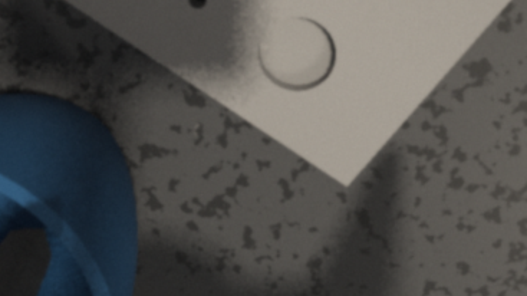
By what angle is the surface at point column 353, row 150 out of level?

0 degrees.

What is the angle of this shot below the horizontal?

63 degrees.

